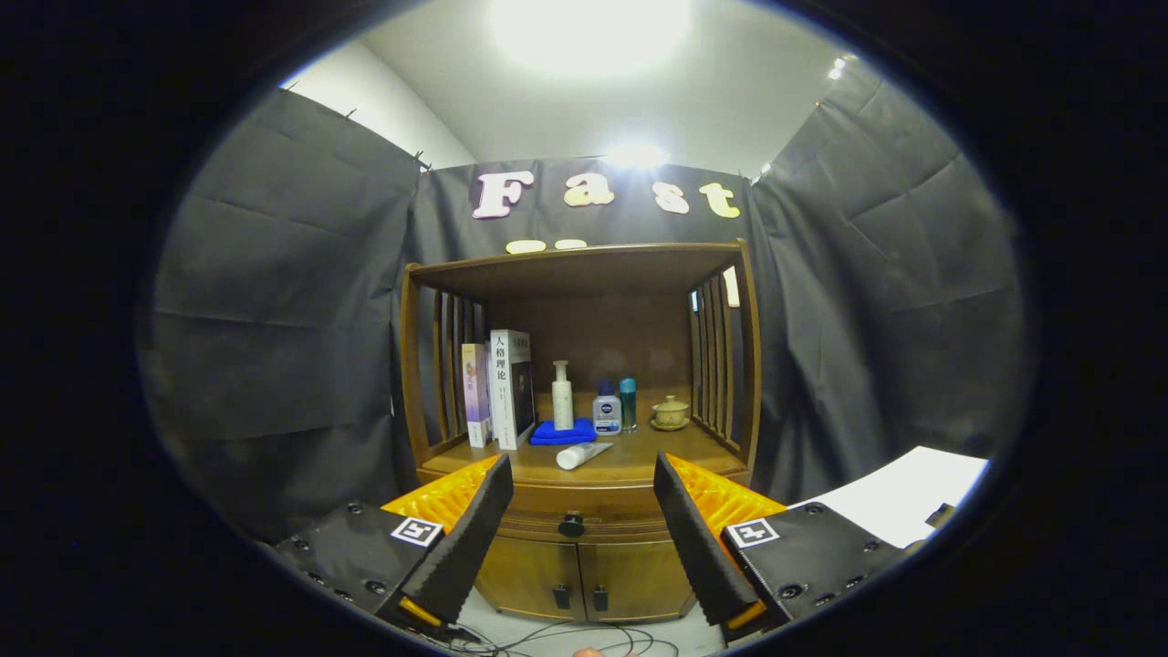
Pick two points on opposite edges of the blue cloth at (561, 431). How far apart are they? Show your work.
Real size ≈ 12.6 cm
Opposite edges: (532, 434), (593, 429)
Size in the image = √((593 - 532)² + (434 - 429)²) = 61 px
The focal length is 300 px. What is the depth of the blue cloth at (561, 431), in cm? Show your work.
Depth = focal length × real size / size in the image = 300 × 12.6 / 61 = 62.0 cm
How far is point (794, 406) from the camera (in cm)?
97.6
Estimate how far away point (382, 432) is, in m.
0.78
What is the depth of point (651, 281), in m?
0.61
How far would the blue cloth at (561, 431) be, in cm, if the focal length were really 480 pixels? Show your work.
Depth = focal length × real size / size in the image = 480 × 12.6 / 61 = 99.1 cm
